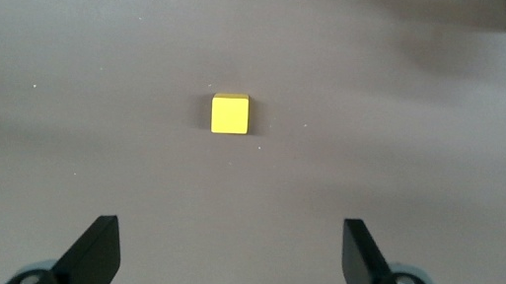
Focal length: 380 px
Query: How wide is the block where the fingers would close on it? A rough figure will do. Say it as you would aloud.
Result: Fifty-three millimetres
